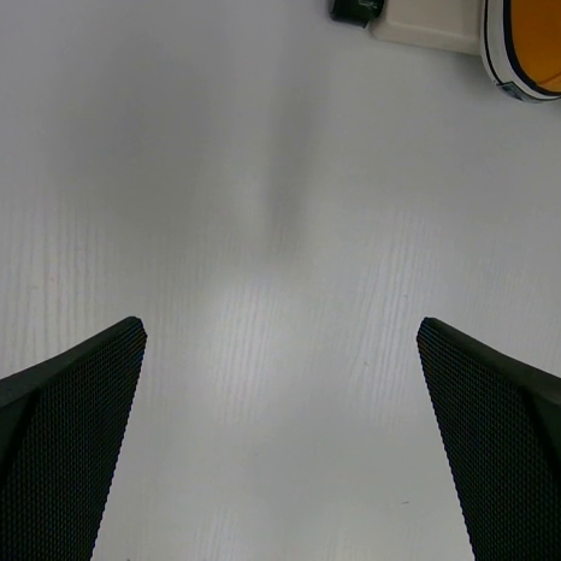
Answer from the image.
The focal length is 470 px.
- Which direction, left or right, aligns the end effector with the orange canvas sneaker at column 553, row 37?
= right
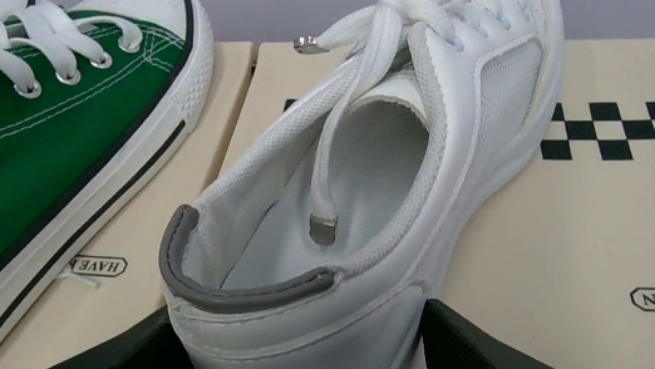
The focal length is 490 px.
- Which direction, left or right, aligns the end effector with the sneaker at column 254, row 247?
= left
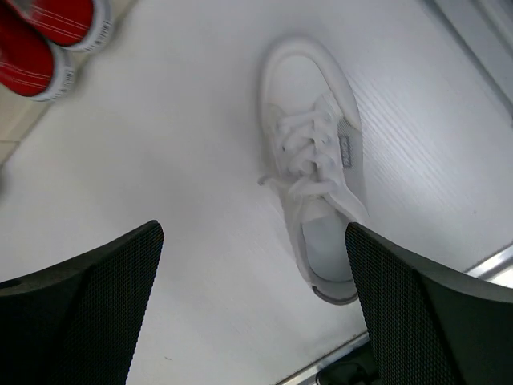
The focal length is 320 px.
- Which direction, left or right, aligns the end effector with the sneaker at column 310, row 122?
= right
